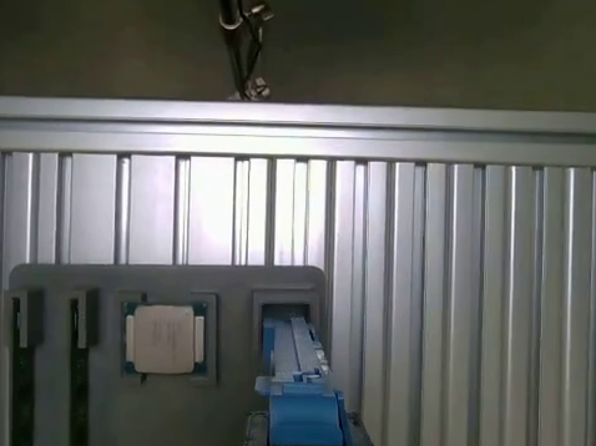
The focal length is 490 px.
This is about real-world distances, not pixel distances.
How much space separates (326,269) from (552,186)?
0.164 m

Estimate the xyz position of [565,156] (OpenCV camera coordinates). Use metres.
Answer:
(0.181, -0.045, 0.344)

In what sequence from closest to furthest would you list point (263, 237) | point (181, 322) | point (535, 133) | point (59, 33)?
point (181, 322)
point (263, 237)
point (535, 133)
point (59, 33)

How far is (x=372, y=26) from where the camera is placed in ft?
3.870

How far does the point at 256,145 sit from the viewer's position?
326 mm

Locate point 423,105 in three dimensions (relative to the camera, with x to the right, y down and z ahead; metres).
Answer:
(0.292, -0.276, 1.180)

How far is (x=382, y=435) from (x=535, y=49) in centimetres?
117.2

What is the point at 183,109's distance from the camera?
1.057ft

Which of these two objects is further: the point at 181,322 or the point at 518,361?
the point at 518,361

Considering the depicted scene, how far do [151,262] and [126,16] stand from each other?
102.9 cm

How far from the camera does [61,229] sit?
315 mm

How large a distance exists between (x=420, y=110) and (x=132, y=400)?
0.269 metres

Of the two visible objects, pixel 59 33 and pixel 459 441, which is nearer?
pixel 459 441

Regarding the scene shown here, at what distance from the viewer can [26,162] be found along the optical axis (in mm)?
313

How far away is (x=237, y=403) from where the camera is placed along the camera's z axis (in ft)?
1.019

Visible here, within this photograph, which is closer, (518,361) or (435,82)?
(518,361)

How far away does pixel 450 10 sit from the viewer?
1.204 m

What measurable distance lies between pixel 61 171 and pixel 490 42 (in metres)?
1.153

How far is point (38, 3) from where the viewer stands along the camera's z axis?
1.130 meters

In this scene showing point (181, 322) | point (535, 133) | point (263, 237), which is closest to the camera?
point (181, 322)

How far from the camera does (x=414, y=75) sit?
1182 mm

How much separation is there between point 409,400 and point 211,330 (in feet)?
0.457

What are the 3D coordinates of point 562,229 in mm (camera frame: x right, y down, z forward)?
(179, 5, 343)
